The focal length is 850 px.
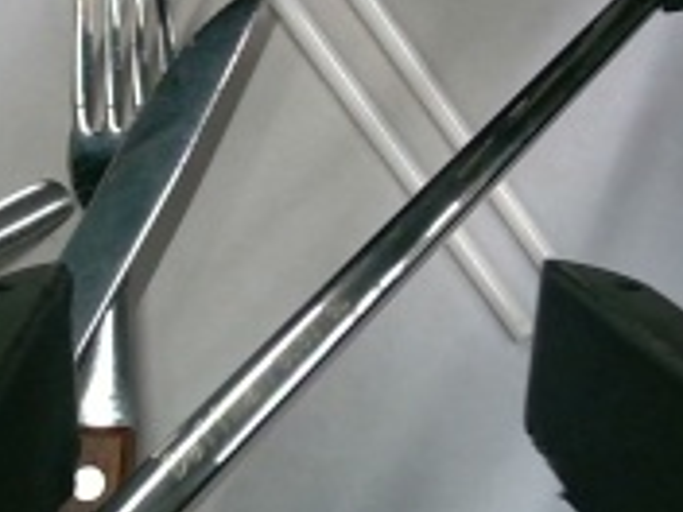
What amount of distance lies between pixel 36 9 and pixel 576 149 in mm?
125

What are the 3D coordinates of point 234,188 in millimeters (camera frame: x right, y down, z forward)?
(-23, -14, 174)

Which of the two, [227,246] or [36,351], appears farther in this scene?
[227,246]

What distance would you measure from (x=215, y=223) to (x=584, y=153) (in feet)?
0.25

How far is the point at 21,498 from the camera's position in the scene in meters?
0.07

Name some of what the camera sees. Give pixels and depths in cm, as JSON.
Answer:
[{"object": "metal rod", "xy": [347, 300], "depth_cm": 11.1}]

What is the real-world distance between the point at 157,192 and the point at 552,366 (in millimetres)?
94

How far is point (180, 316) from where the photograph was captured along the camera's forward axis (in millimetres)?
163

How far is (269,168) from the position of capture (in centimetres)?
17.6

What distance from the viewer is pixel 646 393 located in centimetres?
8.2

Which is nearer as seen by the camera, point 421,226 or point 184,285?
point 421,226

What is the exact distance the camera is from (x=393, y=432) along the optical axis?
15.5 centimetres

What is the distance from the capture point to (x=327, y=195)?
0.17m

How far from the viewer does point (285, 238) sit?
0.17 meters

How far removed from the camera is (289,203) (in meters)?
0.17

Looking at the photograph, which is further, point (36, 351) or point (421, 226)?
point (421, 226)

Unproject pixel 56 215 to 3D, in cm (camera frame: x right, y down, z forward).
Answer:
(-5.9, -0.8, 16.9)

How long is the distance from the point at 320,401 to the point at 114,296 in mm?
44
